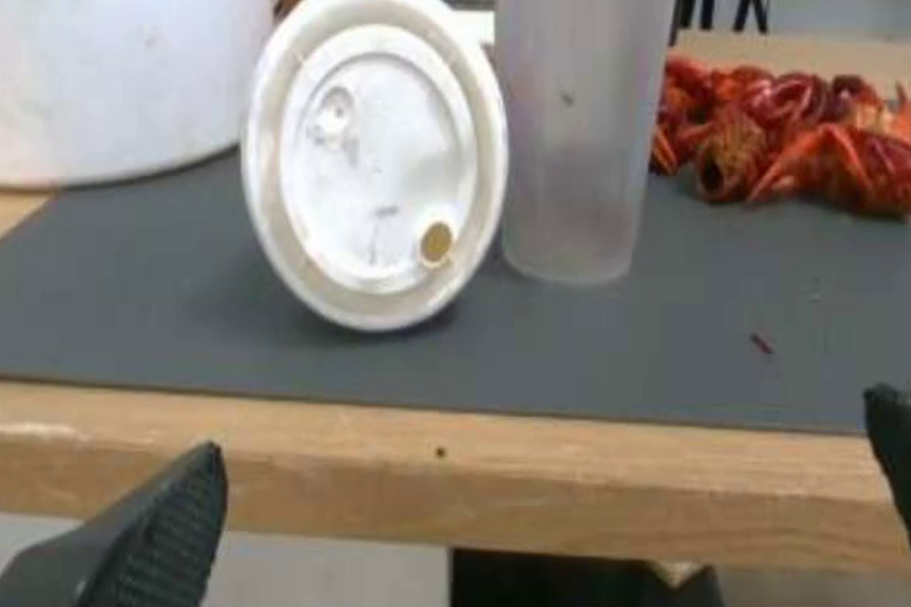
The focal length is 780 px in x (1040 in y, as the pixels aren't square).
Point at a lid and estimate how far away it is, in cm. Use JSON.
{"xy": [374, 154], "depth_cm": 24.9}
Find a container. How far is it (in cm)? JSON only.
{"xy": [73, 38], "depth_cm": 34.4}
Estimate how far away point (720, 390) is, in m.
0.254
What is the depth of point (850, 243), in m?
0.354
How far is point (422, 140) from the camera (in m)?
0.251
